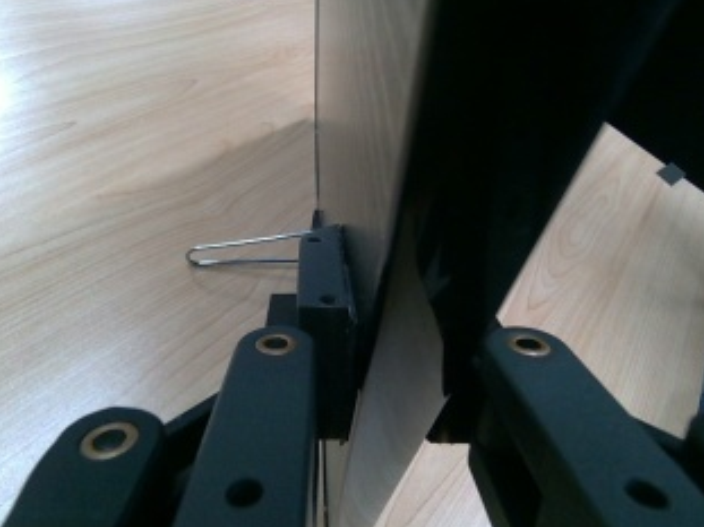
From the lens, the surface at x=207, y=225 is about 28.1cm away.
